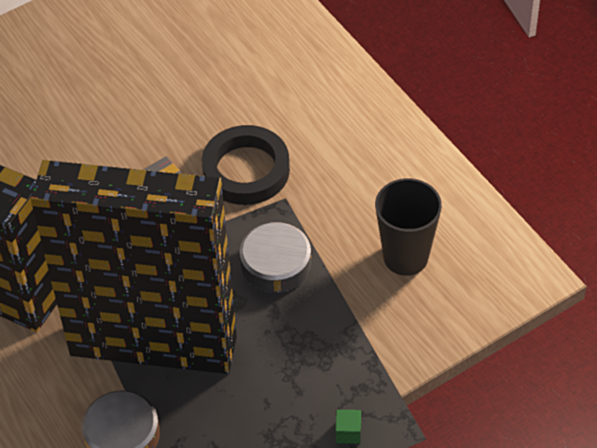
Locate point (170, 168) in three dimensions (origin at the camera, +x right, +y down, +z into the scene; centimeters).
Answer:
(-15.9, -6.9, 208.2)

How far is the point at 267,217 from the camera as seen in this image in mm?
2077

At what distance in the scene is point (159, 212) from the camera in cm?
170.4

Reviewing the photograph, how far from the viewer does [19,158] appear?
2.144 metres

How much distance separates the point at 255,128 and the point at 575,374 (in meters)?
0.915

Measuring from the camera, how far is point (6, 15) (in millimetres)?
2294

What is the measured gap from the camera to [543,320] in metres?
2.002

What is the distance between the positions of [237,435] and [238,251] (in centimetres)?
25.6

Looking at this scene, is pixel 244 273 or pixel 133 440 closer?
pixel 133 440

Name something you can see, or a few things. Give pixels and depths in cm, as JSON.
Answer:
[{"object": "box", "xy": [138, 264], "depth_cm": 178.6}]

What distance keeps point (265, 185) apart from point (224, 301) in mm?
272

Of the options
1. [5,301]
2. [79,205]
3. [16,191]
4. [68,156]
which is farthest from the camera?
[68,156]

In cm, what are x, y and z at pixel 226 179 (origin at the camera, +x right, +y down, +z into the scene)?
(-9.0, -5.5, 208.4)

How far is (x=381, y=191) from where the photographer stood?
1963mm

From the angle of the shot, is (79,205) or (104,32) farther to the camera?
(104,32)

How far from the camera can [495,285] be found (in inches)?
79.08

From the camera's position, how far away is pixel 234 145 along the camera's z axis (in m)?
2.136
